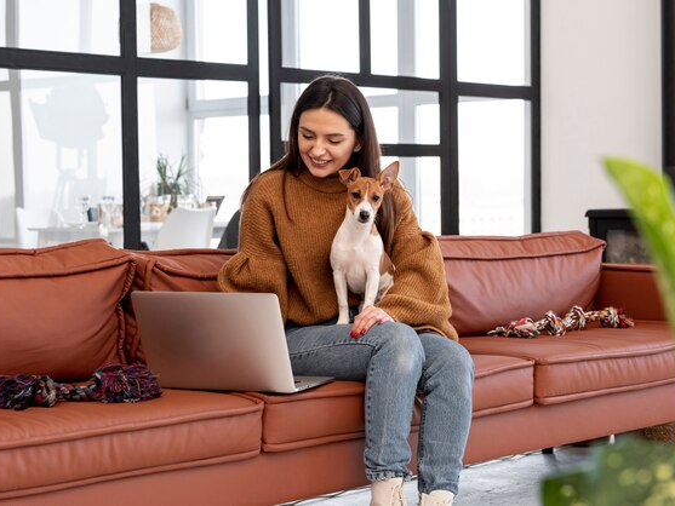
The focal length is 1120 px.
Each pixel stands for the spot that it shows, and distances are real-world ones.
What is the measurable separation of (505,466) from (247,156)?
2.86 metres

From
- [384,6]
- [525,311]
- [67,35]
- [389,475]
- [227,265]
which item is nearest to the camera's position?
[389,475]

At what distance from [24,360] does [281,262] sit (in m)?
0.68

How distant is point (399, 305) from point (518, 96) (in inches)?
195

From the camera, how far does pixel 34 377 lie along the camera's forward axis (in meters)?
2.41

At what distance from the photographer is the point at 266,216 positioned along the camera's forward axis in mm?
2881

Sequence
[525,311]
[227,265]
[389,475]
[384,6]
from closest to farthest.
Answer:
[389,475] → [227,265] → [525,311] → [384,6]

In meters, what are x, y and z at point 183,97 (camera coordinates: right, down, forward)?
(-0.82, -0.83, 5.94)

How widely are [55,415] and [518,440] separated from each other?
1312 millimetres

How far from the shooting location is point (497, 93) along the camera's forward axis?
737cm

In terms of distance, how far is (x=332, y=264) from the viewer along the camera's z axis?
2.85 metres

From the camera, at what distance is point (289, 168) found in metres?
2.97

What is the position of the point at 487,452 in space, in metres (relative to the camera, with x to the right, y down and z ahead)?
(0.39, 0.52, 2.91)

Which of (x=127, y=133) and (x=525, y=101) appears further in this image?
(x=525, y=101)

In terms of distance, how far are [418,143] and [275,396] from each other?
4.72 metres

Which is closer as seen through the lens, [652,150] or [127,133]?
[127,133]

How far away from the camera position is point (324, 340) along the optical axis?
8.77ft

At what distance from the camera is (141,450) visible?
7.30 ft

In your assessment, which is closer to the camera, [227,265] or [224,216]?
[227,265]

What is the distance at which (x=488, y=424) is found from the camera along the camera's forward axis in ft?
9.51

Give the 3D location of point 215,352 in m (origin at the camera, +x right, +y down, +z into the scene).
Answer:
(-0.27, 0.22, 2.50)

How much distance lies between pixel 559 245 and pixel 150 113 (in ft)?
8.62

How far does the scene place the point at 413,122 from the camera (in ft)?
23.0
